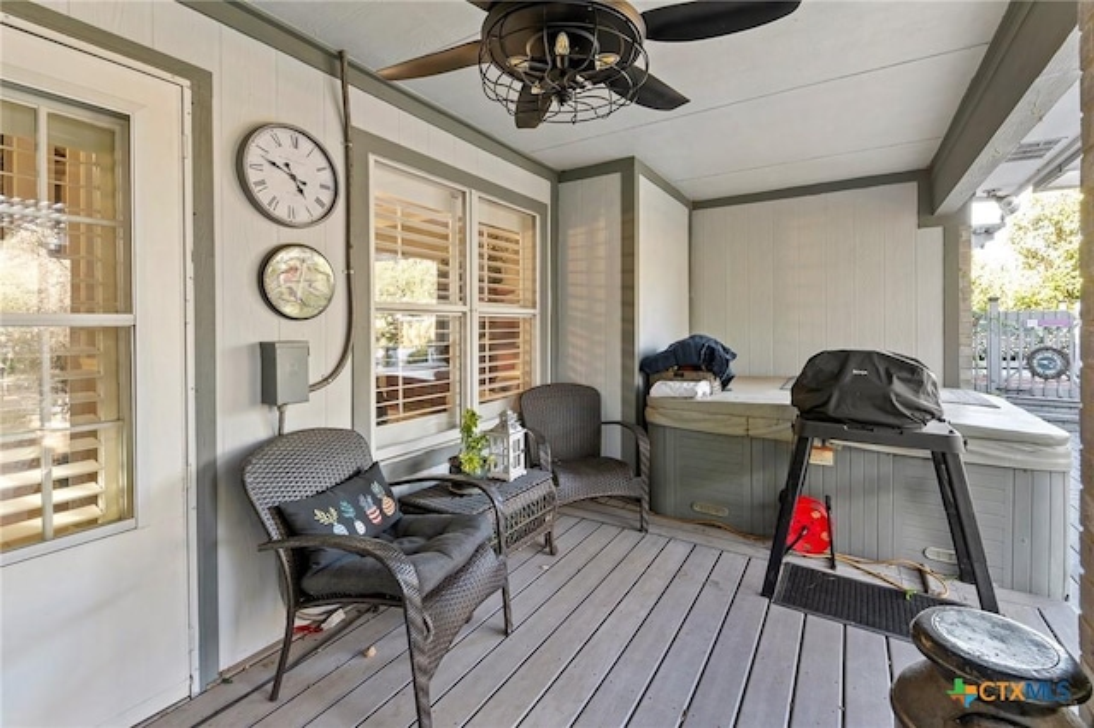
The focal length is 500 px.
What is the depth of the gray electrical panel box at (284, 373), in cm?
210.5
